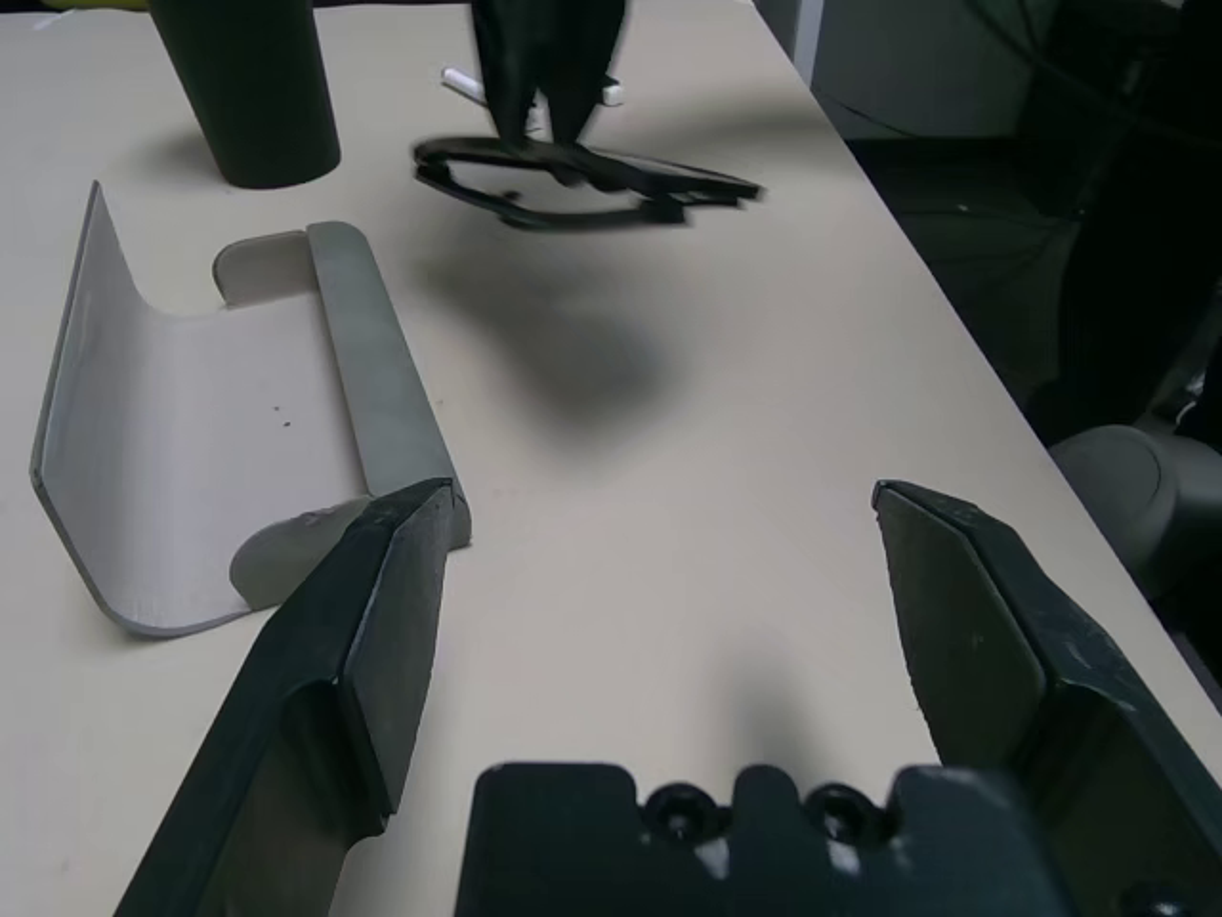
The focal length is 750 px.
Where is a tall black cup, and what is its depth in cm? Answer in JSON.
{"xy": [251, 86], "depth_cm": 33.5}
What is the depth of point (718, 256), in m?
0.31
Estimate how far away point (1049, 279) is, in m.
1.76
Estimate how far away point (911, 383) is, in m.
0.24
